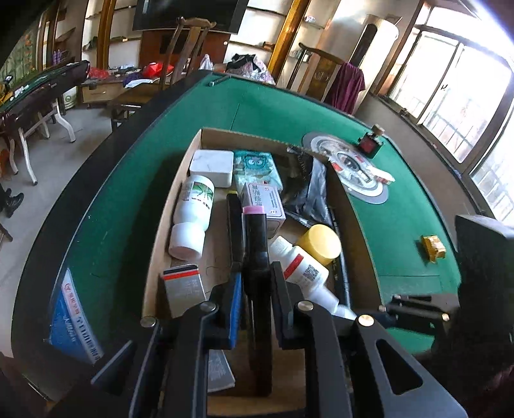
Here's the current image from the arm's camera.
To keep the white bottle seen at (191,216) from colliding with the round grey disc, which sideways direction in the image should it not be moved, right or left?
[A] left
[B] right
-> [B]
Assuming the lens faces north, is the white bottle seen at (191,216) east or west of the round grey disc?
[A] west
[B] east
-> [A]
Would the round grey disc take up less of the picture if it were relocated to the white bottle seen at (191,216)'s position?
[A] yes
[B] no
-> [B]
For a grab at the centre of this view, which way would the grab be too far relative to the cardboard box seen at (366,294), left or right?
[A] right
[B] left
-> [B]
